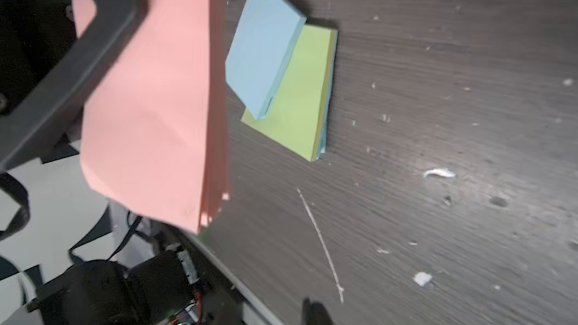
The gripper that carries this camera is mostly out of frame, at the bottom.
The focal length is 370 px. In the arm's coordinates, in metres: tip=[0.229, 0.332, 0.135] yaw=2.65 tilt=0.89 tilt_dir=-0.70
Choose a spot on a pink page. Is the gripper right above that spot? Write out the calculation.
Pink page: pixel (153, 153)
Going straight down, the gripper lands at: (480, 178)
Error right in the picture ≈ -0.050 m
Error up in the picture ≈ 0.030 m
Picture right, in the arm's axes = (cos(yaw), sin(yaw)) = (cos(2.65), sin(2.65)) = (-0.882, 0.472)
Picture up, in the arm's axes = (-sin(yaw), cos(yaw)) = (-0.472, -0.882)
Move = error right · picture right + error up · picture up = -0.050 · (-0.882, 0.472) + 0.030 · (-0.472, -0.882) = (0.030, -0.050) m
New position = tip + move = (0.229, 0.332) + (0.030, -0.050) = (0.259, 0.282) m
Distance to move = √(0.030² + (-0.050)²) = 0.058 m
Lined up (within 0.02 m)? 0.058 ≥ 0.02, so no
